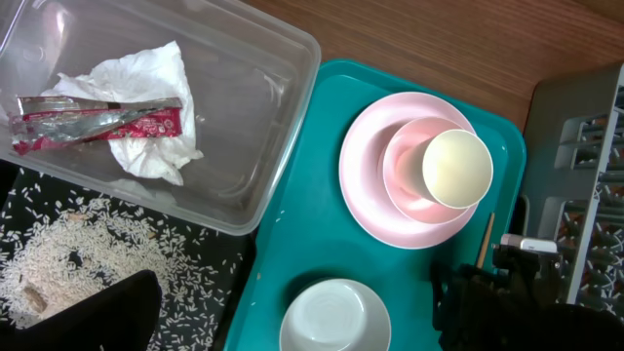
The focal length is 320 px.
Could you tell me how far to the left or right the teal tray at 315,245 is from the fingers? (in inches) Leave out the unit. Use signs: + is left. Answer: -0.1
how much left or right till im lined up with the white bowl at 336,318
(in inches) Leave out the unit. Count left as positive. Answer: -1.1
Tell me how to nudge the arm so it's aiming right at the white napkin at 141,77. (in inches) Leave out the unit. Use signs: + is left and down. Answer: +6.8, -0.9
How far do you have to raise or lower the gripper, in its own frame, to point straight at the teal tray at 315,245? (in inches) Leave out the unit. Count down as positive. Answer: +6.5
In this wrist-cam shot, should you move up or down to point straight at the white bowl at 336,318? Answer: down
